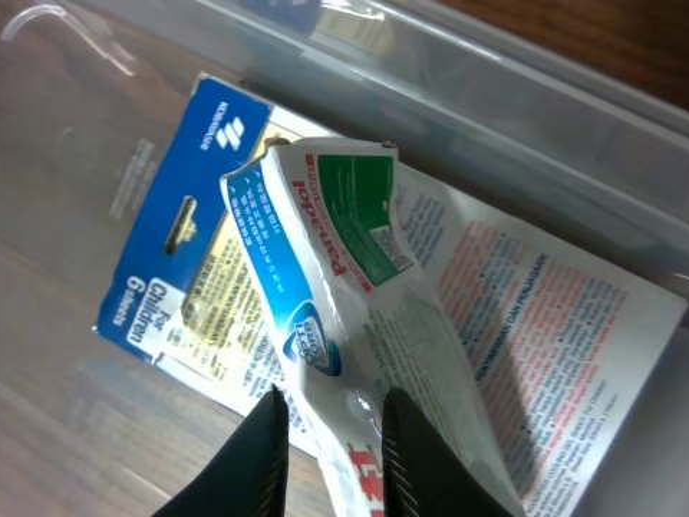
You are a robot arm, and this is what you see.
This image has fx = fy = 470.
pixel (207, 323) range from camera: 15.5cm
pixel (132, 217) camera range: 19.0cm
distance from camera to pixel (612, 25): 16.6cm
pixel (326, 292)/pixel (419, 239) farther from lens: pixel (419, 239)
